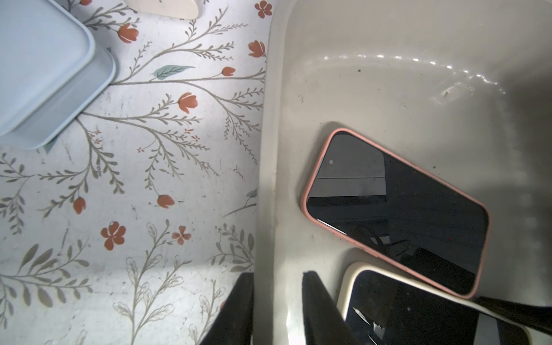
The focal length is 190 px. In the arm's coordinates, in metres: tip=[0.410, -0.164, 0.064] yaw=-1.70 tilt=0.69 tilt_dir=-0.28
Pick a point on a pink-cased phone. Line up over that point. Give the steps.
Pink-cased phone: pixel (394, 209)
Where the gripper would land: (276, 282)
Offset right in the image ≈ 0.092 m
Offset up in the image ≈ 0.033 m
Image right, in the arm's axes = (cos(yaw), sin(yaw)) = (cos(-1.70), sin(-1.70)) = (-0.129, -0.992)
Image up, in the arm's axes = (-sin(yaw), cos(yaw)) = (0.992, -0.129)
Move = offset right × image right + offset up × image up = 0.092 × (-0.129, -0.992) + 0.033 × (0.992, -0.129) = (0.021, -0.096) m
New position = tip + move = (0.410, -0.164) + (0.021, -0.096) = (0.431, -0.260) m
Length of the move = √(0.021² + (-0.096)²) = 0.098 m
Already lined up (within 0.02 m)? 0.098 ≥ 0.02, so no
